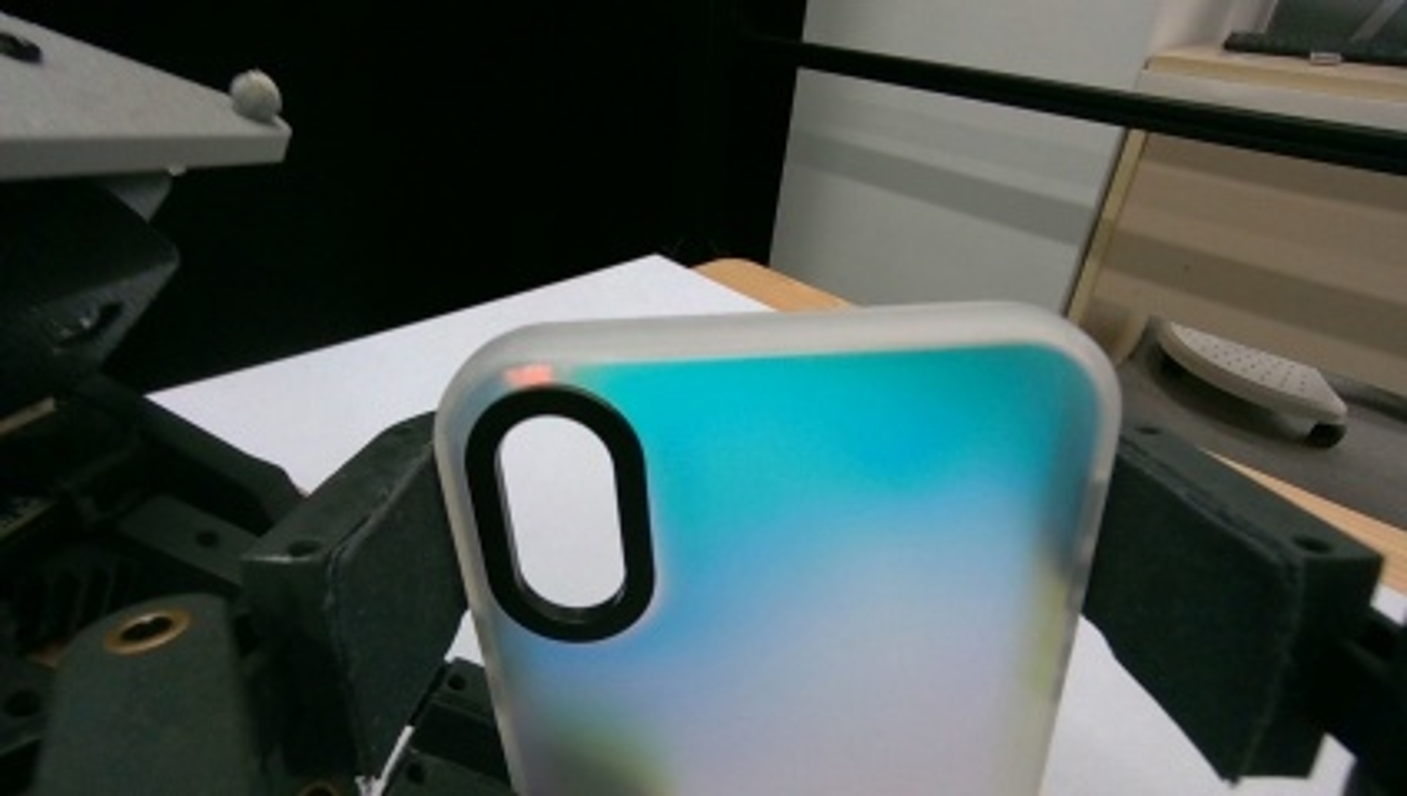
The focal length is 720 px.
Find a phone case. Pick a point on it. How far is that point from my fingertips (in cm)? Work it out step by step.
Where the fingertips would meet: at (758, 438), depth ~ 11.2 cm
Phone case: at (861, 452), depth ~ 6.7 cm
Forward = object depth - fingertip depth = 6.7 - 11.2 = -4.5 cm
Right of the fingertips ~ 0.6 cm
Down from the fingertips ~ -0.1 cm
Total distance = sqrt(forward**2 + right**2 + down**2) = sqrt((-4.5)**2 + 0.6**2 + (-0.1)**2) = 4.5 cm
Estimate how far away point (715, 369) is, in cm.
7.4
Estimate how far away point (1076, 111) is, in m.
0.99
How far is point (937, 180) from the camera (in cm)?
149.7
